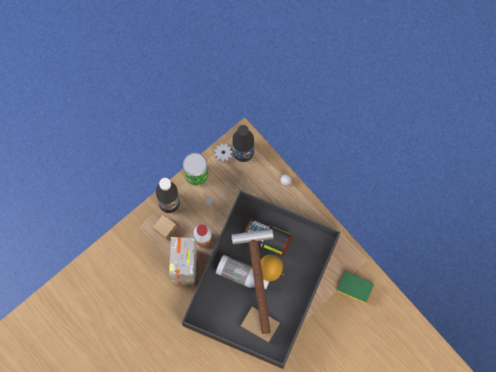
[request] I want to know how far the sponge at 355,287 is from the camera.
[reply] about 15.1 ft
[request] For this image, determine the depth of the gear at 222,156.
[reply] about 15.4 ft
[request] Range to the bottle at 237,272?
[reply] about 15.0 ft
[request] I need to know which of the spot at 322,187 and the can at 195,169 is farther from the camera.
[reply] the spot at 322,187
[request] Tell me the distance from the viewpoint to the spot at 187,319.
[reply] about 15.1 ft
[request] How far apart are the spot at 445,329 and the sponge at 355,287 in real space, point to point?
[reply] about 3.3 ft
